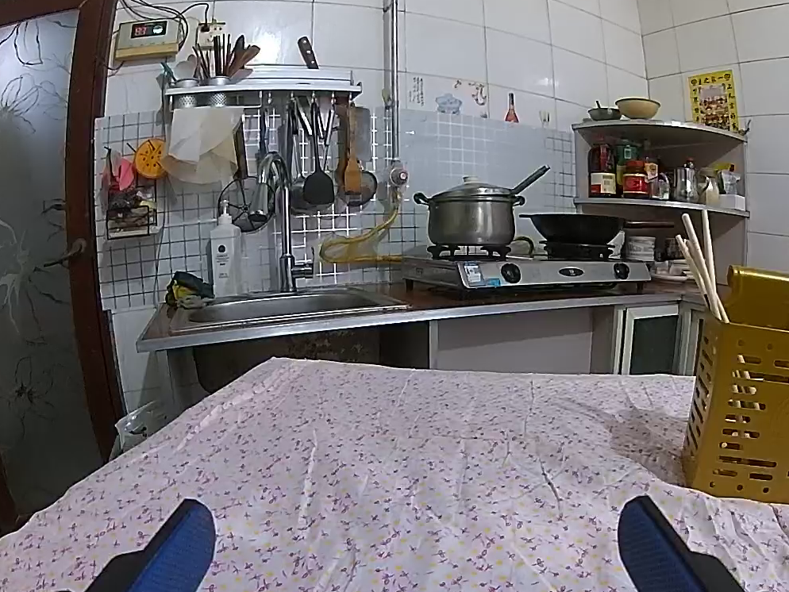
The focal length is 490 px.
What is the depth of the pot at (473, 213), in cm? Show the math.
Actual span: about 17.7 cm
Opposite edges: (481, 182), (490, 247)
Apparent span = sqrt((490 - 481)^2 + (247 - 182)^2) = 66 px
Depth = focal length * actual span / apparent span = 490 * 17.7 / 66 = 131.4 cm
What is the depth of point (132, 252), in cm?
126.0
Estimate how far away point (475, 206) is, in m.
1.245
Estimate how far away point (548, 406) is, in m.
0.479
